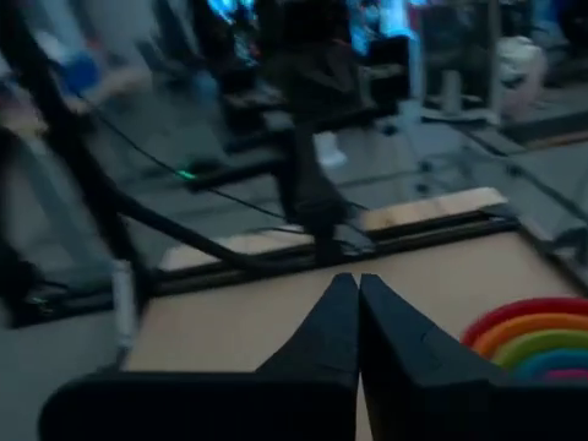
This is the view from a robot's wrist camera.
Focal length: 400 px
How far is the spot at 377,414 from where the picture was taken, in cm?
7.9 centimeters.
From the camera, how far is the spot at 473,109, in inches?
Roughly 83.6 inches from the viewpoint.
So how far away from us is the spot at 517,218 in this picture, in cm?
73.0 centimeters or so.
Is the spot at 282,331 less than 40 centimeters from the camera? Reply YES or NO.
NO
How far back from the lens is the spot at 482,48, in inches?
It's about 78.6 inches away.
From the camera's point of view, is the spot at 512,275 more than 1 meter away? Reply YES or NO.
NO
